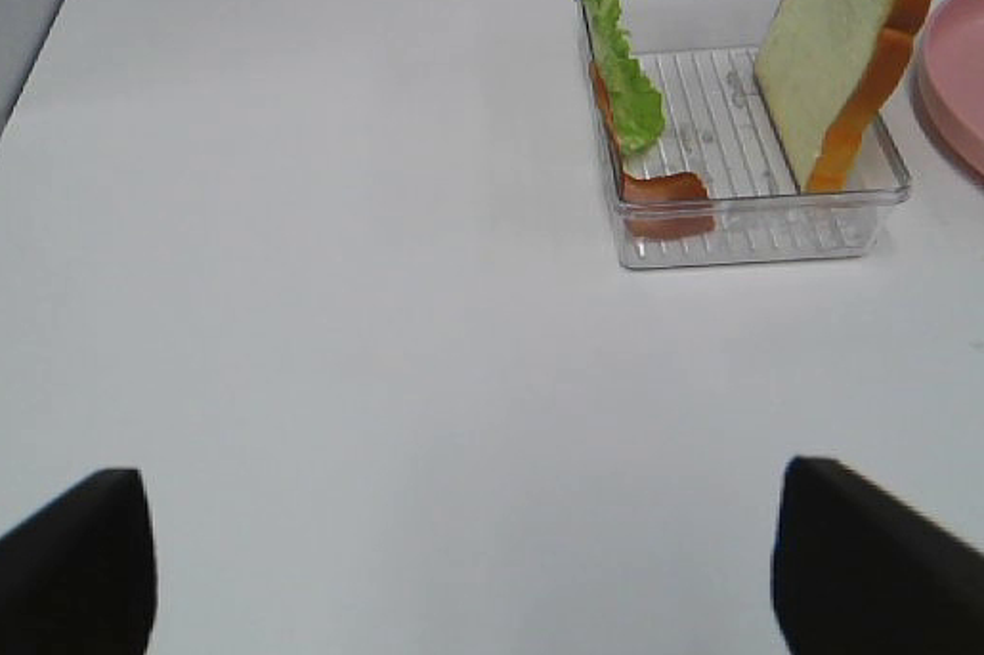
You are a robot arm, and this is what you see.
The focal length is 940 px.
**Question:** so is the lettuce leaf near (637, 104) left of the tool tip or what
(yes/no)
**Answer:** no

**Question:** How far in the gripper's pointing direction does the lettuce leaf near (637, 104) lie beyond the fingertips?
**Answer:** For the fingertips to be even with the lettuce leaf near (637, 104), the arm must advance 40.9 cm.

